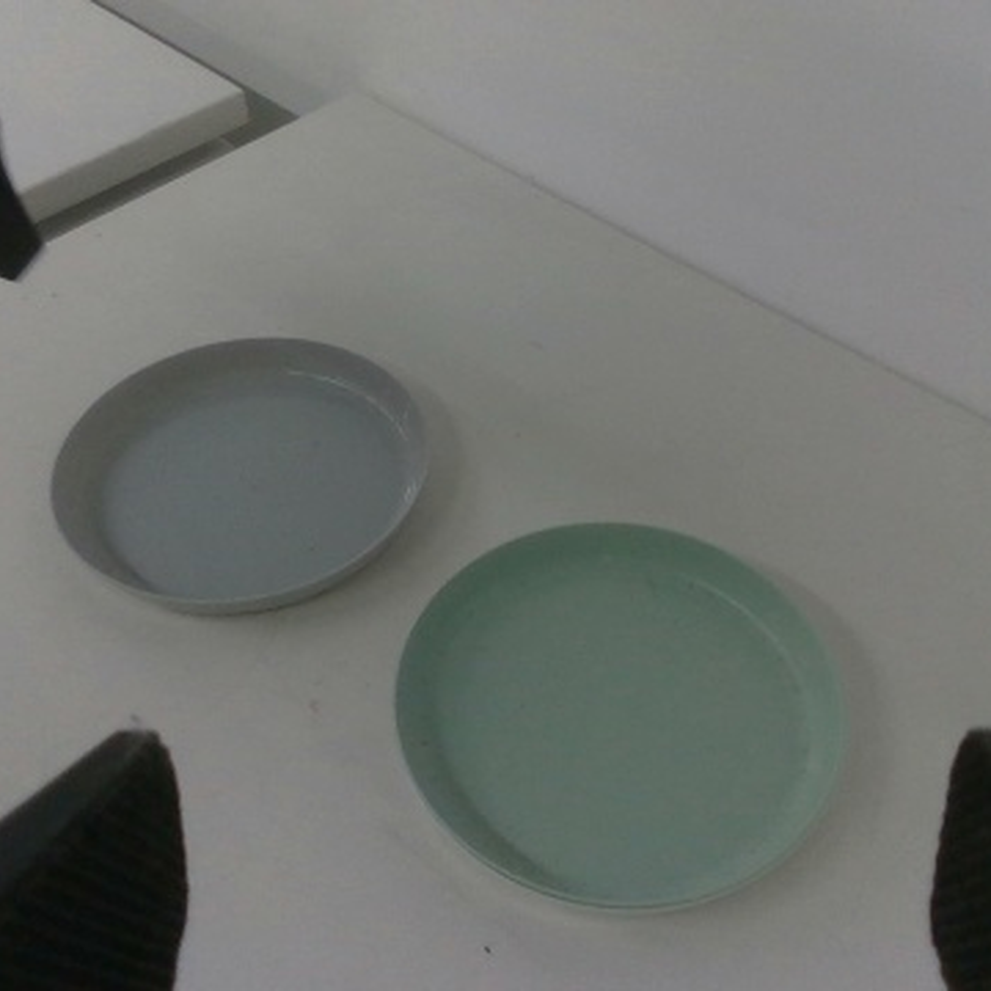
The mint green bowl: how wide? The estimated width of the mint green bowl is 188 mm.
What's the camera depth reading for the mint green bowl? The depth at the mint green bowl is 538 mm.
